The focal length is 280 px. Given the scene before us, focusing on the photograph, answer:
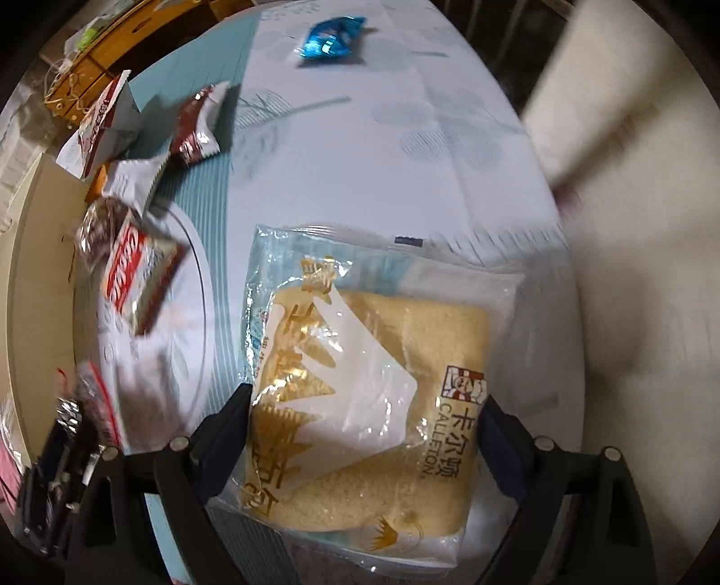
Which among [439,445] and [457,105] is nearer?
[439,445]

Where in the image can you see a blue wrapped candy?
(330,38)

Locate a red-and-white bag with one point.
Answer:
[104, 126]

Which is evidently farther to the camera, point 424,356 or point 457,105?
point 457,105

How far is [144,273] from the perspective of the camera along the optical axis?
0.425 feet

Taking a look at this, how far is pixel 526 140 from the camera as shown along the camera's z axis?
135 mm

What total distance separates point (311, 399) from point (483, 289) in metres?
0.085

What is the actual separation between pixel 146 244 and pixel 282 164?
0.326ft

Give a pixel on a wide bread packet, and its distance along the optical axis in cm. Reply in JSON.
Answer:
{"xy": [405, 341], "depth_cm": 9.4}

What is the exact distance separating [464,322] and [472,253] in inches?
2.16

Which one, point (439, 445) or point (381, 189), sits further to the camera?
point (381, 189)

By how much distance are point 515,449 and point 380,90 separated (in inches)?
8.22

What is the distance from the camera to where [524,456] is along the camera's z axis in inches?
2.48

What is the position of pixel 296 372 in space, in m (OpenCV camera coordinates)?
(-0.023, 0.022, 0.093)

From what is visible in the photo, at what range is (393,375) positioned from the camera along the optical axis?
0.298ft

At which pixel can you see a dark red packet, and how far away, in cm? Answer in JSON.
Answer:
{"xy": [195, 131], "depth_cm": 13.3}

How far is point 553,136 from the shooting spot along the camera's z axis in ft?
0.398

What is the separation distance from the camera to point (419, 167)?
13.7 centimetres

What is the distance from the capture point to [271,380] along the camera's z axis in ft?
0.308

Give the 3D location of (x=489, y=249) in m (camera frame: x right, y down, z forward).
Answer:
(0.068, -0.032, 0.133)

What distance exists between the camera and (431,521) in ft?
0.258
